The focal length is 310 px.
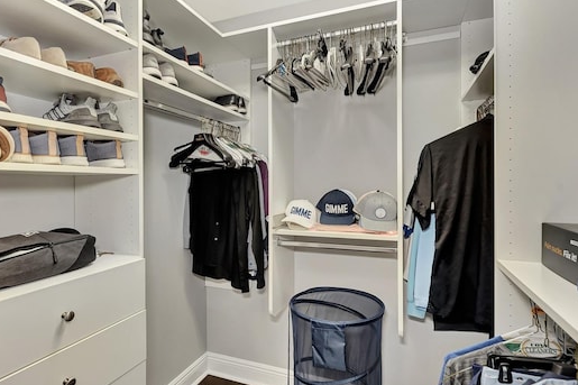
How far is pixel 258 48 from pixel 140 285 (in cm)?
158

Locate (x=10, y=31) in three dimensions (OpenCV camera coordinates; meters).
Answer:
(-1.10, -0.63, 1.15)

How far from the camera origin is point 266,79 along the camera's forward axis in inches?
66.5

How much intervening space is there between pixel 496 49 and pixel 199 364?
252 cm

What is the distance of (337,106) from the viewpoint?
79.9 inches

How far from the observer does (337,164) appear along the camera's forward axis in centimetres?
205

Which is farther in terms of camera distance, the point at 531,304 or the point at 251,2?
the point at 251,2

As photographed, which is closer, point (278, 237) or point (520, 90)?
point (520, 90)

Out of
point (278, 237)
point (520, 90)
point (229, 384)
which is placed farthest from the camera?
point (229, 384)

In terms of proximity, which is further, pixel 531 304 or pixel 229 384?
pixel 229 384

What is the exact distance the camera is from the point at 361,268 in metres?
2.01

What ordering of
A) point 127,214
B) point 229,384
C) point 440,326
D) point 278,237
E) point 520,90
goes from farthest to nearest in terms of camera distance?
1. point 229,384
2. point 278,237
3. point 440,326
4. point 127,214
5. point 520,90

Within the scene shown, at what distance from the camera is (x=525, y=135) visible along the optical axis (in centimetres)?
99

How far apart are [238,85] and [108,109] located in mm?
1112

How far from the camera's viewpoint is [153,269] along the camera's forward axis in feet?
6.09

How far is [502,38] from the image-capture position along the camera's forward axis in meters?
1.01

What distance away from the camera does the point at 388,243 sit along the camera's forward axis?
184 centimetres

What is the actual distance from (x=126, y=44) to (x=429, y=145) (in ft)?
4.78

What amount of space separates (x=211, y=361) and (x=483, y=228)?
207 centimetres

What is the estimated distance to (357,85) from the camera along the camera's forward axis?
1911mm

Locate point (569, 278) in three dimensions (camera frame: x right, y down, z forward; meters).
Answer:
(0.73, 0.22, 0.85)

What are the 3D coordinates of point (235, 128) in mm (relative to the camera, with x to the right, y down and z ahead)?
(-391, -462, 2186)

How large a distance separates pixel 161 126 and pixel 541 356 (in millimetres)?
2003
